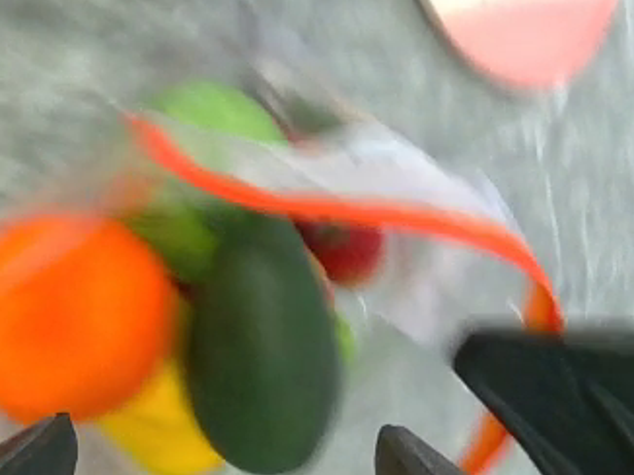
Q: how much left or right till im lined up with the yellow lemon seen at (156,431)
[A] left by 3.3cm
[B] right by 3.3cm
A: A
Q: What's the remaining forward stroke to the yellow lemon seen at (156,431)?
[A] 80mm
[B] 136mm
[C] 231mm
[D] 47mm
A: A
